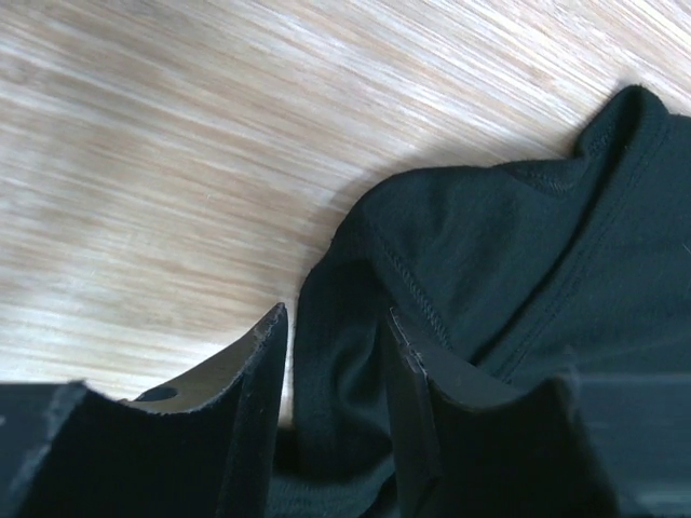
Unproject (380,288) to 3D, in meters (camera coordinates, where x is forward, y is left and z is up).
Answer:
(0.152, -0.012, -0.010)

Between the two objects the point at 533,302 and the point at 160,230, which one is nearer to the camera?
the point at 160,230

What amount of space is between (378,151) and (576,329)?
0.408 ft

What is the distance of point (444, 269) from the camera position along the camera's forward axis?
0.158 metres

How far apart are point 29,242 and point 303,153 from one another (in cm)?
8.7

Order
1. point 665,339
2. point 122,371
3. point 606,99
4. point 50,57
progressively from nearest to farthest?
point 50,57 → point 122,371 → point 606,99 → point 665,339

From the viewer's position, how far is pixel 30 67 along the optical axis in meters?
0.111

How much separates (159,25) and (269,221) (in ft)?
0.210

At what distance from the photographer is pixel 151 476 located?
1.84 inches

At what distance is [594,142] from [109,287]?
18.5 cm

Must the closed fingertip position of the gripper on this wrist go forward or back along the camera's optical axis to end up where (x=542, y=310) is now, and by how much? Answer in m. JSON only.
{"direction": "forward", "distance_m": 0.031}

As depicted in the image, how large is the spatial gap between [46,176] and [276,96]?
7.1cm

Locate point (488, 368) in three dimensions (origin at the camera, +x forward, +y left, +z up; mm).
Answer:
(182, -61, -46)

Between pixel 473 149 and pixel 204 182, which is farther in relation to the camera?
pixel 473 149

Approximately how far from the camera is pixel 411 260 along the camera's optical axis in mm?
153

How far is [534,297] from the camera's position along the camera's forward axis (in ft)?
0.584

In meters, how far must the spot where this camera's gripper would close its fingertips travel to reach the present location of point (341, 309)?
0.005

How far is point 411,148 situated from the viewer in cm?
14.9

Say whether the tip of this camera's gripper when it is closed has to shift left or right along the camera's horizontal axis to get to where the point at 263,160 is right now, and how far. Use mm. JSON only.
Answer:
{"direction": "left", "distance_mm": 23}

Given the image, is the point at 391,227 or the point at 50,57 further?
the point at 391,227

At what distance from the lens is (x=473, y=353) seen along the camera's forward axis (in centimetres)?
17.9

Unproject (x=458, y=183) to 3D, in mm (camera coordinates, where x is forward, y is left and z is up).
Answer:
(146, -39, 27)

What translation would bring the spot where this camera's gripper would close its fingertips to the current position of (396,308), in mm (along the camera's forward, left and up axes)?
(4, -21, 1)

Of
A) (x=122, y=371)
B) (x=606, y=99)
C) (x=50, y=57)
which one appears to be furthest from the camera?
(x=606, y=99)

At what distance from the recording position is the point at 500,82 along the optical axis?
0.151 meters

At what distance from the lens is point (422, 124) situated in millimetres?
148
